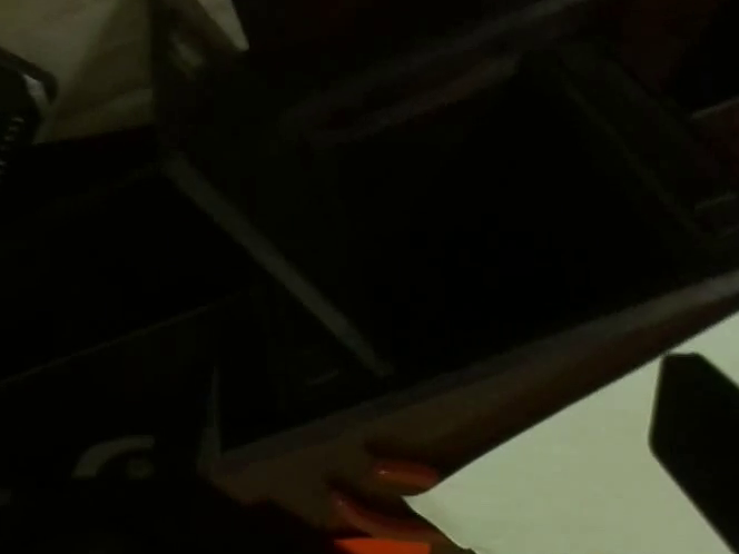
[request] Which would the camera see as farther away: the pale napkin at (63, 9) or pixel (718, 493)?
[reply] pale napkin at (63, 9)
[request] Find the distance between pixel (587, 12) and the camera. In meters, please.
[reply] 0.52
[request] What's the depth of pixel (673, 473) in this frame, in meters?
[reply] 0.16
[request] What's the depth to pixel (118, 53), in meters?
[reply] 0.49
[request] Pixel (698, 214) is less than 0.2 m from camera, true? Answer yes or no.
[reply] no
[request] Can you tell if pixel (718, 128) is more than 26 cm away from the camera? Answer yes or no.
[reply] yes
